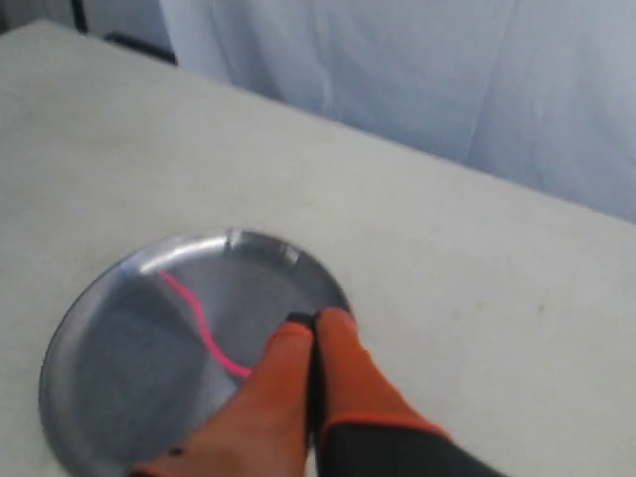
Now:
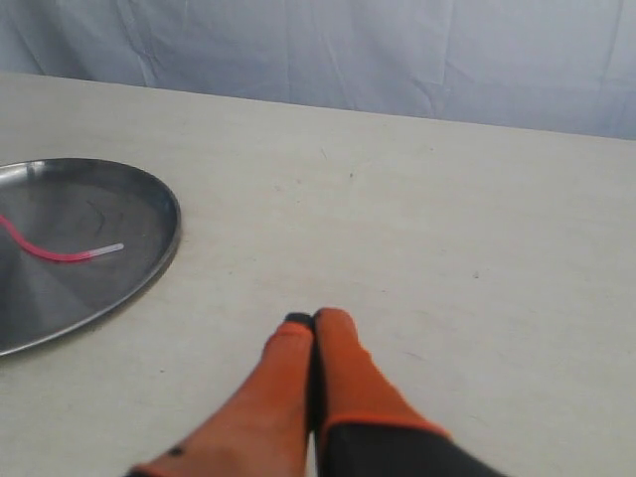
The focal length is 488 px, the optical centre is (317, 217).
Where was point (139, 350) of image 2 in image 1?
out of view
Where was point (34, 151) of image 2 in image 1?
[224, 205]
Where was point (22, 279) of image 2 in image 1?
[209, 389]
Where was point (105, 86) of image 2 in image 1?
[292, 118]
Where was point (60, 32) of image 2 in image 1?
[253, 31]
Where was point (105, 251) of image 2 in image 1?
hidden
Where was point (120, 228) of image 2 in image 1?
hidden
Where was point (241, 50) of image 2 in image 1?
[434, 87]
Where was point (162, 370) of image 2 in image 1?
out of view
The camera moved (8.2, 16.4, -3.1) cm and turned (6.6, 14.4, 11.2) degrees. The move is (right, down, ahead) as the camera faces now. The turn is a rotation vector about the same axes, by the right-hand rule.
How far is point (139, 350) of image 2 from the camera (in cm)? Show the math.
In image 1: out of view, so can't triangulate
Depth: about 33.7 cm
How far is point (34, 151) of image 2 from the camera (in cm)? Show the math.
In image 1: (224, 205)
Lens distortion: small
Without the rotation = (224, 205) rotated by (-6.6, -14.4, -11.2) degrees = (92, 295)
Disparity in y = 295 - 151 = 144 px
Pixels from centre = 295 - 217 = 78 px
Depth = (focal length * move down - pixels from centre * move ahead) / disparity = (488 * 16.4 - 78 * (-3.1)) / 144 = (8003.2 - (-241.8)) / 144 = 8245 / 144 = 57.3 cm
